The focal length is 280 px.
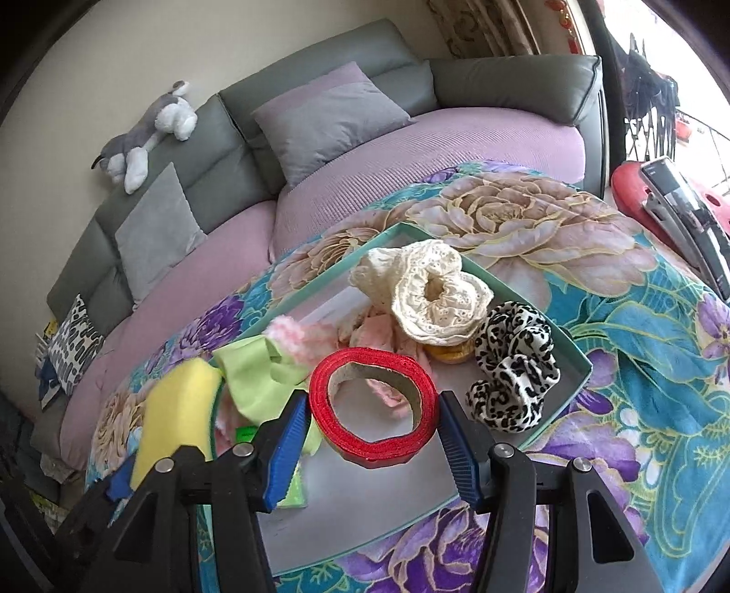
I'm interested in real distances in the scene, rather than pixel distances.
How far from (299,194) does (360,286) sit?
52.0 centimetres

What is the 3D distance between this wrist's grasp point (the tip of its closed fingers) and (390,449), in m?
0.031

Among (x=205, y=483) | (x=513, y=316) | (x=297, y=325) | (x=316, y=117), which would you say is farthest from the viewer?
(x=316, y=117)

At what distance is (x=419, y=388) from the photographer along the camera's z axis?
11.8 cm

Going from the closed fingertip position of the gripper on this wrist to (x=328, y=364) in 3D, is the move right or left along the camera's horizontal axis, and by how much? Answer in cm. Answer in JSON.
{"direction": "left", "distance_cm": 2.0}

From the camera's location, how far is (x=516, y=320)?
6.07 inches

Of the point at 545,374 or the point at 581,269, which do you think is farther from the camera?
the point at 581,269

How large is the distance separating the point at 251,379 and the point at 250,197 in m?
0.899

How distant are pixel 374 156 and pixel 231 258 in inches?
15.62

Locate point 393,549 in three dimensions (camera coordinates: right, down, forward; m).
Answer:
(0.015, 0.144, 0.134)

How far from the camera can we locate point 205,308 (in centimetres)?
46.4

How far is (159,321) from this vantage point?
54.1 cm

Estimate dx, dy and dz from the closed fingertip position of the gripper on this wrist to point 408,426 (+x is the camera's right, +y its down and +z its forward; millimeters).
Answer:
(25, 35, 54)

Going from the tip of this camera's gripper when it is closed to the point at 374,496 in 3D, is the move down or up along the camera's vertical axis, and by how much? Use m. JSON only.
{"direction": "down", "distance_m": 0.079}

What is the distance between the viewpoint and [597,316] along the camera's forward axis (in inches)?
6.05

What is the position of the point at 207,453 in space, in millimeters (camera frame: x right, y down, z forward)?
(-93, 76, 129)

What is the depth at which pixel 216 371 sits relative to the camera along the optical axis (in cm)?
17.4

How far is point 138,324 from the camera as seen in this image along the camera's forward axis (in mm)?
619

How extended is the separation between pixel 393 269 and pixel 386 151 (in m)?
0.514

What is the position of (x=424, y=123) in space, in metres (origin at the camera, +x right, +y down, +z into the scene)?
(0.147, -0.543, 0.616)

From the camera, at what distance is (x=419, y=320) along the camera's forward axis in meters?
0.179

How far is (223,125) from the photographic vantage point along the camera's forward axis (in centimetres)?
77.4

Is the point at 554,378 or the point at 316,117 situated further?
the point at 316,117

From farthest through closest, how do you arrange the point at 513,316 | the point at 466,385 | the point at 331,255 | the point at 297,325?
the point at 331,255, the point at 297,325, the point at 466,385, the point at 513,316

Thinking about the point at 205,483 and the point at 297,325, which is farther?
the point at 297,325

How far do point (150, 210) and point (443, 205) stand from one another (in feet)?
3.286

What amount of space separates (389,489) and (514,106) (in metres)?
0.890
